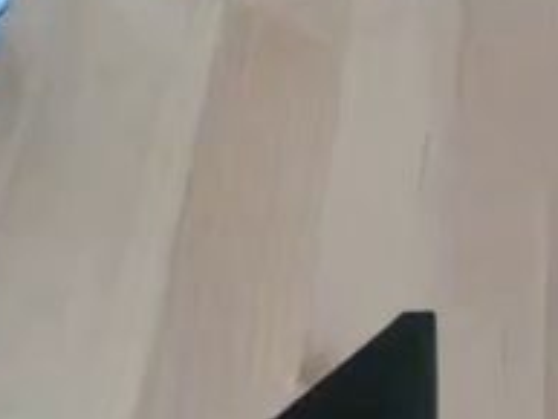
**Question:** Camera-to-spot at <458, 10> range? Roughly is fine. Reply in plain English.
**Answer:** In camera coordinates, the spot at <458, 10> has a depth of 38 cm.

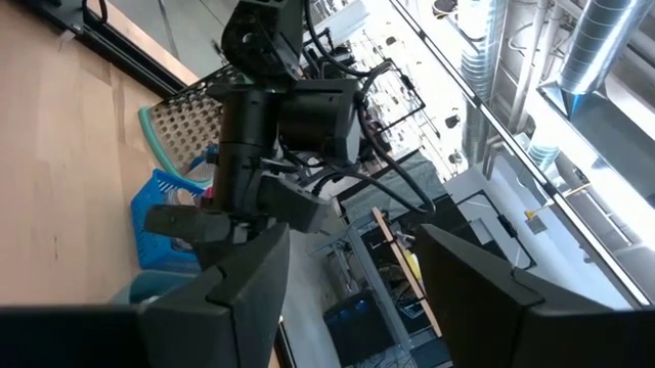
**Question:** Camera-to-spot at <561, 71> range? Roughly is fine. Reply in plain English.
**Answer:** In camera coordinates, the spot at <561, 71> has a depth of 251 cm.

